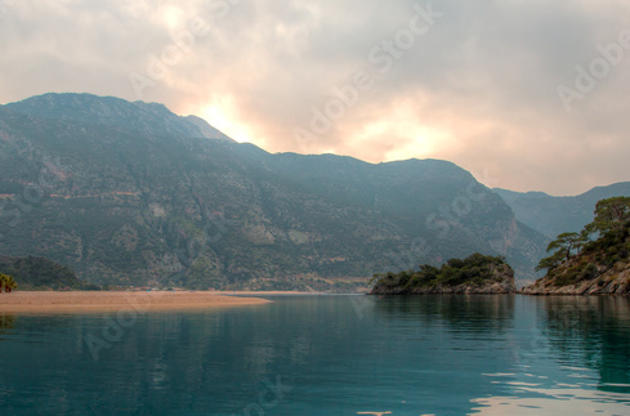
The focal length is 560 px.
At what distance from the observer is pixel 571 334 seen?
42.8 meters

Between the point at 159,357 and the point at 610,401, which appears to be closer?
the point at 610,401

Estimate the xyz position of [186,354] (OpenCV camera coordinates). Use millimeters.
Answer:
(-7171, 8281, 29528)

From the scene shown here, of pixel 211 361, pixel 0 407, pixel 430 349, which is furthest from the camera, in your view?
pixel 430 349

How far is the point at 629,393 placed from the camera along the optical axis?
19406 millimetres

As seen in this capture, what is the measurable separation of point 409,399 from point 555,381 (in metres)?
7.28

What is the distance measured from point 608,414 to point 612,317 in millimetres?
50262

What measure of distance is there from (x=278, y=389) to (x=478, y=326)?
36.1 m

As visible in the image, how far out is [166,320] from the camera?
58177 mm

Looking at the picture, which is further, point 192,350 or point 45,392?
point 192,350

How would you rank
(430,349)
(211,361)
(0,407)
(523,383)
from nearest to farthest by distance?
(0,407), (523,383), (211,361), (430,349)

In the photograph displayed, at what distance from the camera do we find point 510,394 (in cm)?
1950

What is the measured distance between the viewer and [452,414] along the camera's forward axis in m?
16.5

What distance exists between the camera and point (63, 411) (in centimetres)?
1564

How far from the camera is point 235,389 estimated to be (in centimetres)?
1988

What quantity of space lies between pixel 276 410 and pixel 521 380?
36.8ft

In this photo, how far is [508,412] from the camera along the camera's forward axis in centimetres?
1663

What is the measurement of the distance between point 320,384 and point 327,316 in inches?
2011

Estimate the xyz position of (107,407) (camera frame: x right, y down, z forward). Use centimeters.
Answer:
(-650, 631, 1631)

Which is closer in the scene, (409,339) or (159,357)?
(159,357)

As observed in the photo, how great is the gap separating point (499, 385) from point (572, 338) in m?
21.6

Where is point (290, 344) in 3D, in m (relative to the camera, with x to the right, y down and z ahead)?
(-1.71, 9.28, 35.97)

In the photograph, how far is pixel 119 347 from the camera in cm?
3264
